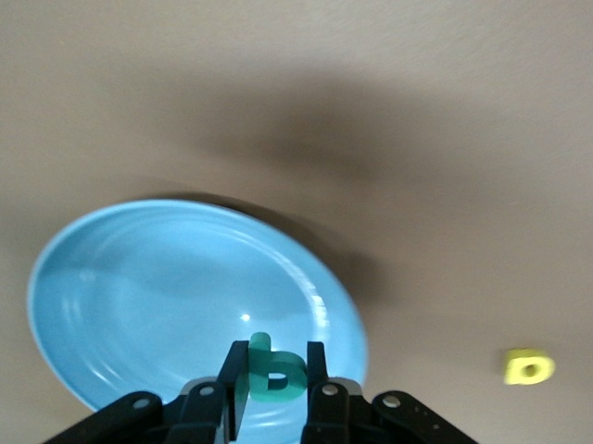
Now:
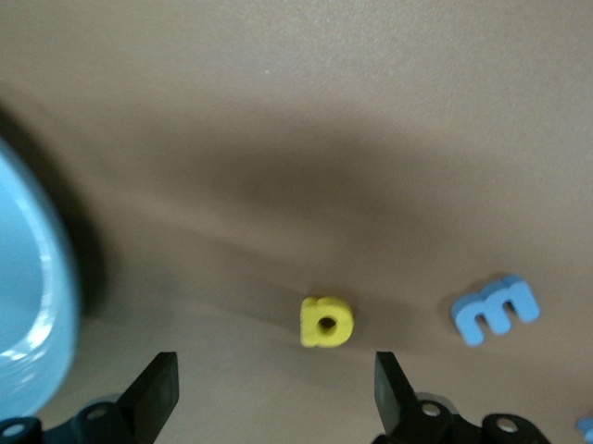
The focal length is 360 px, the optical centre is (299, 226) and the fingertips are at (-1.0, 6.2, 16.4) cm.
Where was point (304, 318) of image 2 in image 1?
[511, 366]
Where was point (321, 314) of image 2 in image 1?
[526, 362]
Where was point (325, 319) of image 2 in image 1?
[529, 366]
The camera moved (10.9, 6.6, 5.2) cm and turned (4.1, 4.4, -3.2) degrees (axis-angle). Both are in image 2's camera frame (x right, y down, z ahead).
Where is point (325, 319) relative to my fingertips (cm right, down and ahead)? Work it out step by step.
Same point in image 1: (529, 366)
Lens distortion: small
Corrected for the turn = (529, 366) rotated by (-4.1, -4.4, 3.2) degrees = (490, 401)
Shift in x = 490 - 325 = 165 px
Pixels from centre = 490 - 299 = 191 px
Depth = (focal length * move right - pixels from centre * move ahead) / shift = (360 * 10.9 - 191 * 5.2) / 165 = (3924 - 993.2) / 165 = 2930.8 / 165 = 17.8 cm
Right of the camera = (x - centre x) * depth / focal length = (325 - 299) * 17.8 / 360 = 1.3 cm
Down from the camera = (y - centre y) * depth / focal length = (319 - 226) * 17.8 / 360 = 4.6 cm
Offset = (right, down, depth) - fingertips = (1.3, 4.6, 17.8) - (-1.0, 6.2, 16.4) = (2.3, -1.6, 1.4) cm
Would the fingertips close on that exact spot? no
